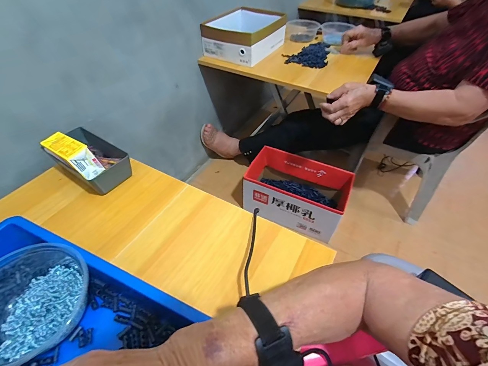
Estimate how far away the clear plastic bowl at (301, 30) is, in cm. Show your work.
Edges: (285, 28), (319, 28)
Real span: about 15.2 cm
Span in pixels = 319 - 285 = 34 px
Focal length: about 250 px
Distance = focal length * real span / span in pixels = 250 * 15.2 / 34 = 111.8 cm
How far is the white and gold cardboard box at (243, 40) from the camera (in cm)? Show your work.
Edges: (201, 37), (284, 37)
Real span: about 32.8 cm
Span in pixels = 284 - 201 = 83 px
Distance = focal length * real span / span in pixels = 250 * 32.8 / 83 = 98.8 cm
